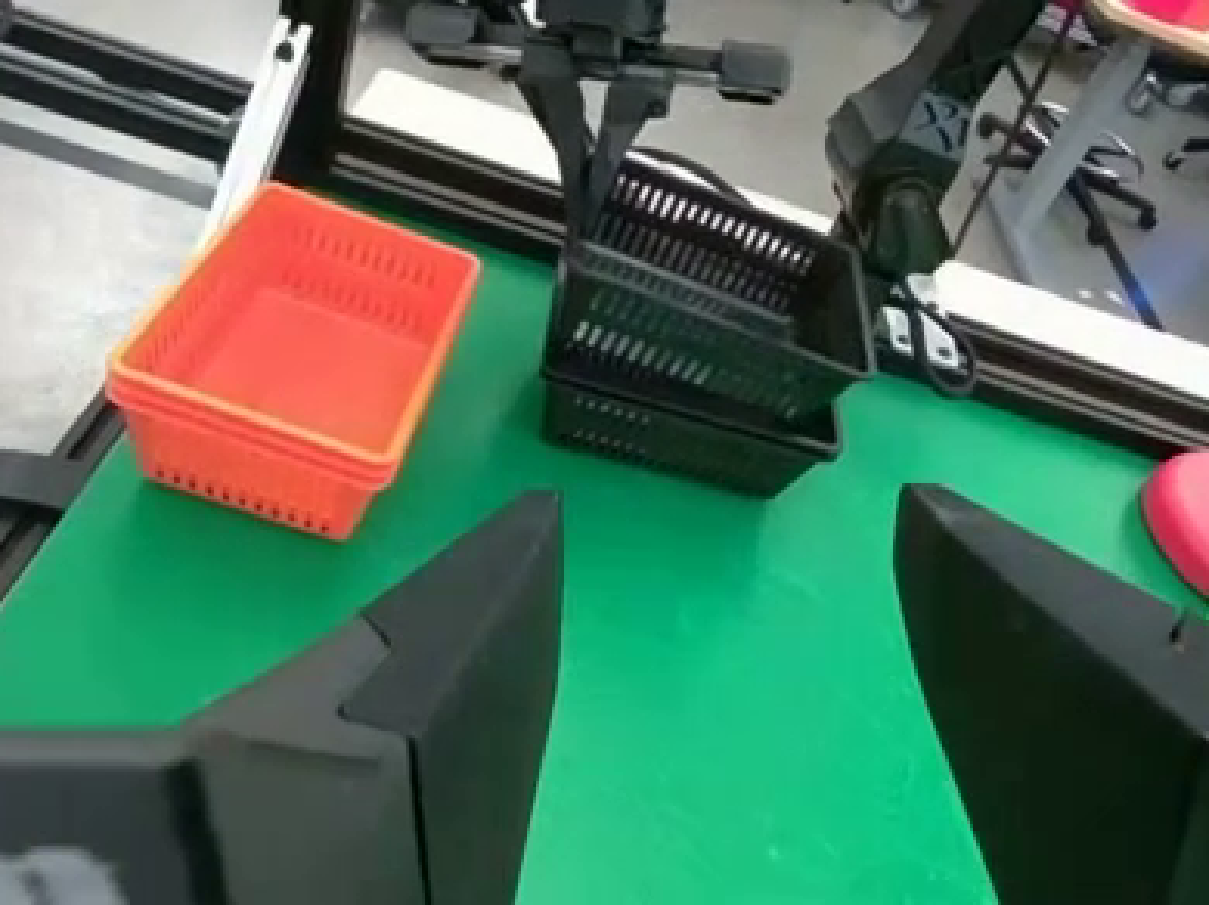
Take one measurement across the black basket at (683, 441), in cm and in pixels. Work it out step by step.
True size ≈ 14.0 cm
Edges: (546, 416), (835, 457)
Size in the image = √((835 − 546)² + (457 − 416)²) = 292 px
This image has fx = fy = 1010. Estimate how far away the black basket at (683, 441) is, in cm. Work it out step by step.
Distance from the camera = focal length × true size / size in the image = 1010 × 14.0 / 292 = 48.4 cm
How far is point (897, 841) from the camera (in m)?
0.400
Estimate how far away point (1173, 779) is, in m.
0.061
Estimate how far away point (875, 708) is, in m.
0.445
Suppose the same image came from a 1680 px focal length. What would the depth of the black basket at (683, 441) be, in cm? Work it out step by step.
Distance from the camera = focal length × true size / size in the image = 1680 × 14.0 / 292 = 80.5 cm
